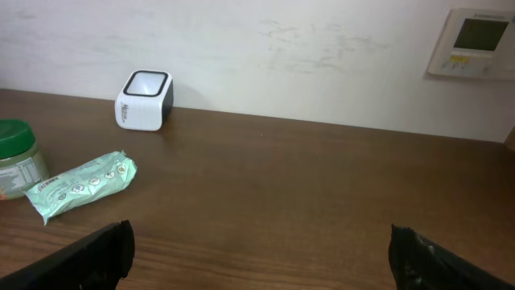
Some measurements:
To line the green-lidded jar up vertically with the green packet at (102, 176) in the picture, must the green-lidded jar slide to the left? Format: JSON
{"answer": "no"}

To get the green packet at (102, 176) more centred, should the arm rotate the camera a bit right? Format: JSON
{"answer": "no"}

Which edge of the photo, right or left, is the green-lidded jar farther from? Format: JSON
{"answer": "right"}

